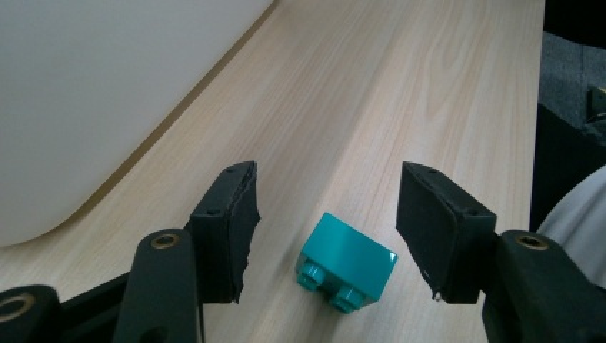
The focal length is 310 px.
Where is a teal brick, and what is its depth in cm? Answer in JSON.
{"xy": [346, 262], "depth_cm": 11.2}
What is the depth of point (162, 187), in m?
0.152
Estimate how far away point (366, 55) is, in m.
0.214
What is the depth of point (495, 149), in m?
0.184
